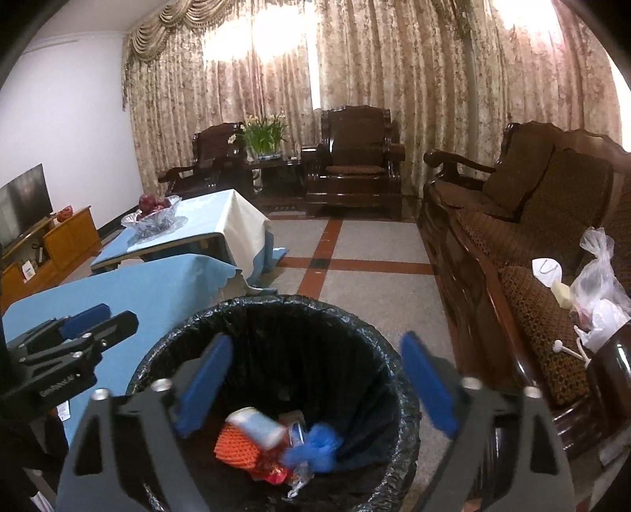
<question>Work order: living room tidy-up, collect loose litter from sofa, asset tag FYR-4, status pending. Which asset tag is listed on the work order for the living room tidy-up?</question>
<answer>FYR-4</answer>
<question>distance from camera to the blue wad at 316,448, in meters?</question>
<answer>Around 0.30 m</answer>
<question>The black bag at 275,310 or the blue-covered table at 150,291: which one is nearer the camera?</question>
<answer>The black bag</answer>
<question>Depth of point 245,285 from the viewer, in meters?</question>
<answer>Around 0.78 m</answer>
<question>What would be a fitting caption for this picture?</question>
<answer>A robot gripper reaches over a lined trash bin in a living room with dark wooden seating and patterned curtains.</answer>
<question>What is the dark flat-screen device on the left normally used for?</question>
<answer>Watching shows and videos</answer>
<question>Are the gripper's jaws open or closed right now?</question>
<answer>The gripper is open, with its blue-tipped fingers spread wide apart.</answer>
